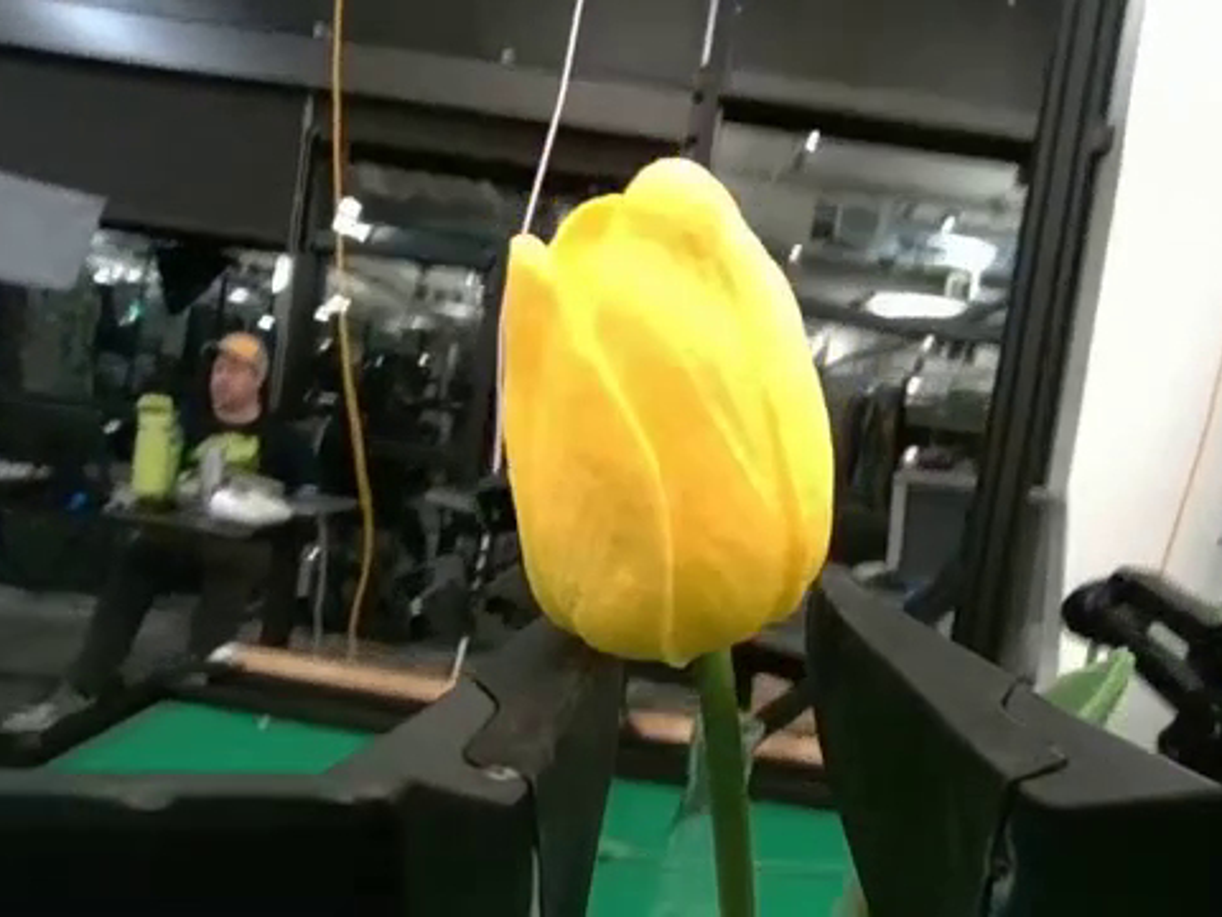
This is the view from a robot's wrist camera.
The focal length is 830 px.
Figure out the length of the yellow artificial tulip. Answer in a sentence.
From one end to the other, the yellow artificial tulip is roughly 5.0 cm.
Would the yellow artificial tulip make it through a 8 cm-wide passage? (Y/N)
Y.
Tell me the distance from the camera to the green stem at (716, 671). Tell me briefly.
The green stem at (716, 671) sits 9.7 cm from the camera.
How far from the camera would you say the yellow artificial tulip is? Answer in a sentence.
Along the camera's viewing axis, the yellow artificial tulip is 8.3 cm out.
